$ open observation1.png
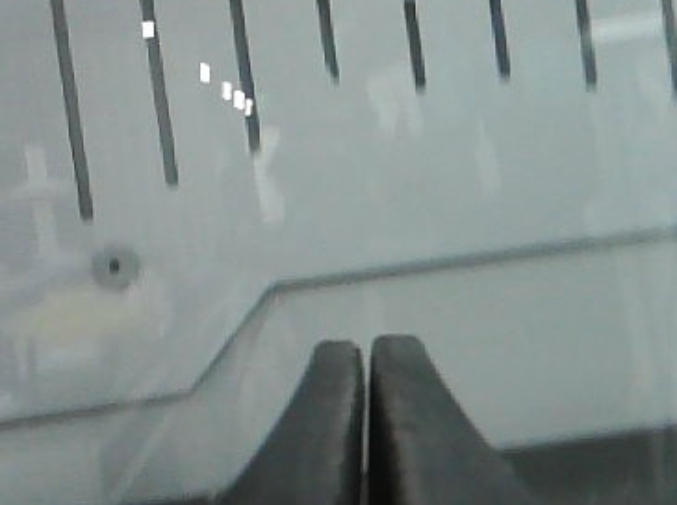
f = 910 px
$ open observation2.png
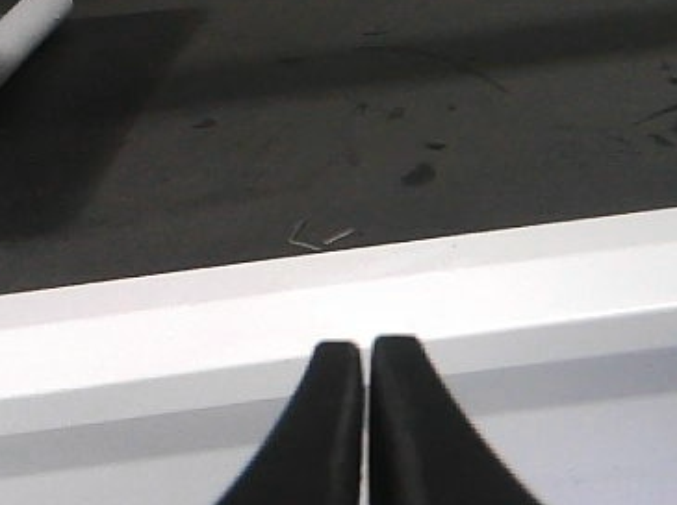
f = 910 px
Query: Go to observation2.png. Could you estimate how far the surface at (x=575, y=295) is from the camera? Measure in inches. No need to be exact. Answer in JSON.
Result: {"value_in": 14}
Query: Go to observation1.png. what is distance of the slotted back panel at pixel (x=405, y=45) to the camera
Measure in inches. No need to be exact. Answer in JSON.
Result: {"value_in": 40}
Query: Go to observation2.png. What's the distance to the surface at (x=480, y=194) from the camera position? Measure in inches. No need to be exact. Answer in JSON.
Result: {"value_in": 19}
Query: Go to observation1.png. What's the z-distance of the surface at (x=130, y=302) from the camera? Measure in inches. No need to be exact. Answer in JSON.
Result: {"value_in": 41}
